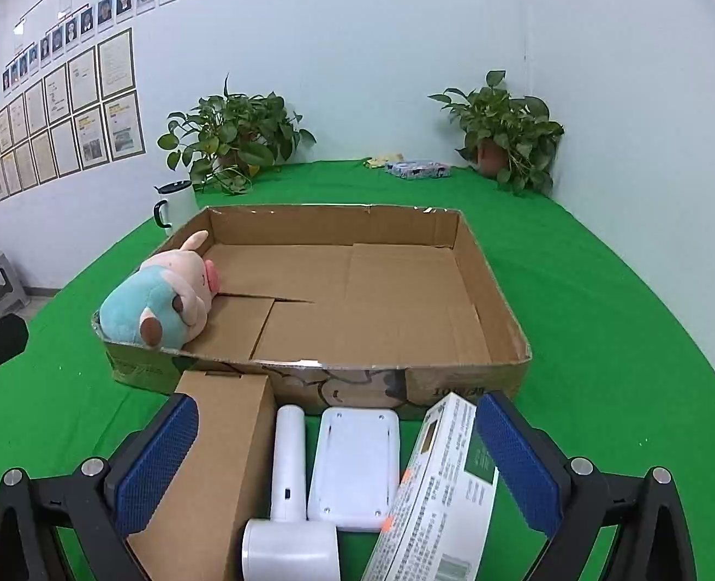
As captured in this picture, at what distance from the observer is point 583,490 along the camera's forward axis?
0.055 metres

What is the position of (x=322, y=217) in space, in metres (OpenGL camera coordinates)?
(-0.057, 0.119, -0.541)

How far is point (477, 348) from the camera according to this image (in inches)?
13.21

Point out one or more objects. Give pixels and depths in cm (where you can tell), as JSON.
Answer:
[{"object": "brown carton", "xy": [209, 469], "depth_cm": 17.9}, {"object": "shallow cardboard tray", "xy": [490, 293], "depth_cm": 35.4}, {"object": "white mug", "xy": [173, 202]}, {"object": "green-and-white printed box", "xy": [436, 512], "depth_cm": 17.5}, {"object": "blue shirt", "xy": [160, 302], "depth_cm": 29.6}]

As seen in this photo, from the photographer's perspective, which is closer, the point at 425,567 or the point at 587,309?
the point at 425,567

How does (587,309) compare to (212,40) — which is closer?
(587,309)

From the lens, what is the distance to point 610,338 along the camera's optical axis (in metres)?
0.348

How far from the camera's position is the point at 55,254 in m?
1.901

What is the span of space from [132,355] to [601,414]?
1.532 ft

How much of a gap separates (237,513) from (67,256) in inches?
111.15

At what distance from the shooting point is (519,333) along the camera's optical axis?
269 millimetres

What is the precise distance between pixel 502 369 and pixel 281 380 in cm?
17.7

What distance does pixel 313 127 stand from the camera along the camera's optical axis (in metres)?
1.158

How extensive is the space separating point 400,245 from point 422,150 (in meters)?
0.763

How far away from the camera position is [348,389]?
10.11 inches

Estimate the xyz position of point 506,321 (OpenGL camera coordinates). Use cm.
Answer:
(14.5, -2.9, -30.1)

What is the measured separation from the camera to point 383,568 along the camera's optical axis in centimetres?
14.5
